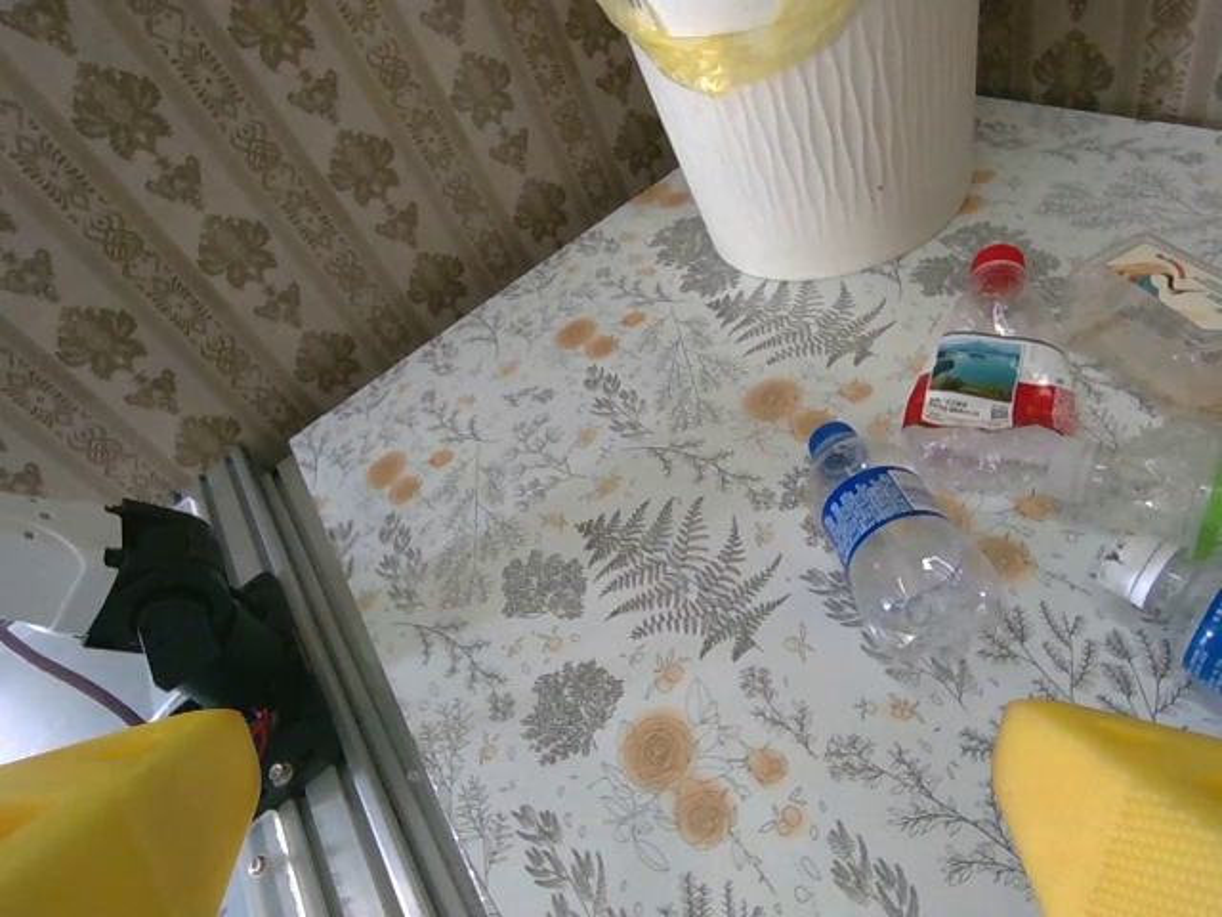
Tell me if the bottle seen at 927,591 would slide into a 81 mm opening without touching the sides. Yes.
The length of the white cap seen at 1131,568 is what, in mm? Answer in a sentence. It's 28 mm long.
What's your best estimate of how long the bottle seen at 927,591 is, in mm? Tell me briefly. Roughly 130 mm.
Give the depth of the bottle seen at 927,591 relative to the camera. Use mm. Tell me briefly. Approximately 325 mm.
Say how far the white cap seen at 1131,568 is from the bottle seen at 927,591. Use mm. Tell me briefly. Roughly 87 mm.
